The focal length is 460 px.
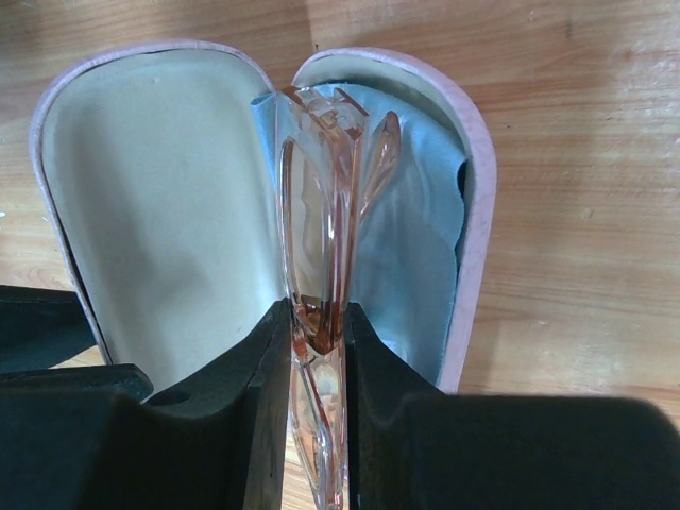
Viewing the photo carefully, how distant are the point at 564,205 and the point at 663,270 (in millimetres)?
29

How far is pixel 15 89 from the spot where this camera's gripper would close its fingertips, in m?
0.156

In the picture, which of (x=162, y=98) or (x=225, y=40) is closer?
(x=162, y=98)

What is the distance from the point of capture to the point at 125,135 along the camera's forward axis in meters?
0.110

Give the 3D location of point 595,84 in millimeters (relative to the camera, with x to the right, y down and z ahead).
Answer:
(57, -38, 100)

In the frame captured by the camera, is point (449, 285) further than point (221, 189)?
No

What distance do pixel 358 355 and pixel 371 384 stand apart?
0.017m

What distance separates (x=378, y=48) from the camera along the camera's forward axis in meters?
0.115

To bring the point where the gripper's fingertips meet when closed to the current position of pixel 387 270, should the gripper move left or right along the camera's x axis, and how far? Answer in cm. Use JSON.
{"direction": "right", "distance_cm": 1.9}

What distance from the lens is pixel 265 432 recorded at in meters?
0.079

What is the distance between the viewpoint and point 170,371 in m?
0.144

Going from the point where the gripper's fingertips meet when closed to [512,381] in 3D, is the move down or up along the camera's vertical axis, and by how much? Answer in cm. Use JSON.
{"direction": "down", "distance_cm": 2.4}

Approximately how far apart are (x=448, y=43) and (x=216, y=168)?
6.8cm

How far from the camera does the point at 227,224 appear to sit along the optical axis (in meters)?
0.135

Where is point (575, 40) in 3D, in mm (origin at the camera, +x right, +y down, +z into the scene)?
(51, -46, 98)

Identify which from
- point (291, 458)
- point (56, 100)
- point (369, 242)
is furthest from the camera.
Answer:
point (291, 458)

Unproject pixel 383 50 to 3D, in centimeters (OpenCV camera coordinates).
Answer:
(1.1, -5.1, 11.4)

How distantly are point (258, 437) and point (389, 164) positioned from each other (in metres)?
0.068

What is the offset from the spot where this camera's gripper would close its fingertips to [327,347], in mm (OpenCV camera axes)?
(3, 8, -17)

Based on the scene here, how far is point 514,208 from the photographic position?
12.3 centimetres

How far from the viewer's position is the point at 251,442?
0.217ft

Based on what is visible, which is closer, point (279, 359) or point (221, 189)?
point (279, 359)

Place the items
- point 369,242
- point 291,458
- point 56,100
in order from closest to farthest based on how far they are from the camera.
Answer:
1. point 56,100
2. point 369,242
3. point 291,458

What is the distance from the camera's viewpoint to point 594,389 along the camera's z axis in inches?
5.57

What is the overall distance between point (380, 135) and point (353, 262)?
36 millimetres

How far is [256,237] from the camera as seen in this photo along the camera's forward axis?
139 mm

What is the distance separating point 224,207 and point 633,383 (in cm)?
13.1
